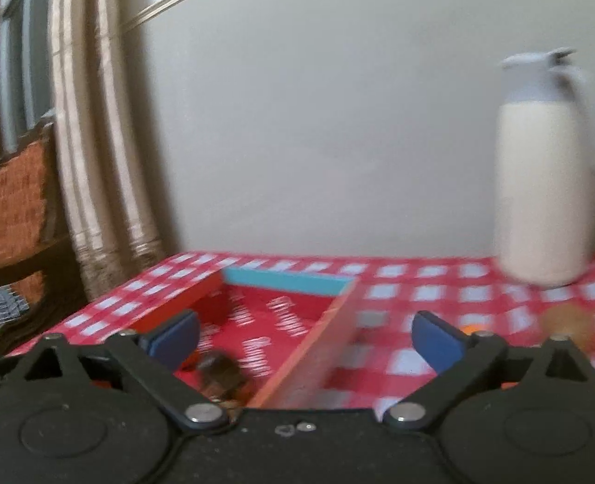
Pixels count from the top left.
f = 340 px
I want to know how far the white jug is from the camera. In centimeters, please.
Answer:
I'd say 28.8 cm.
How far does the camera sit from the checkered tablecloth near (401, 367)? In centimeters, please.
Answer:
Depth: 26.7 cm.
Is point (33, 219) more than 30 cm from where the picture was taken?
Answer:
yes
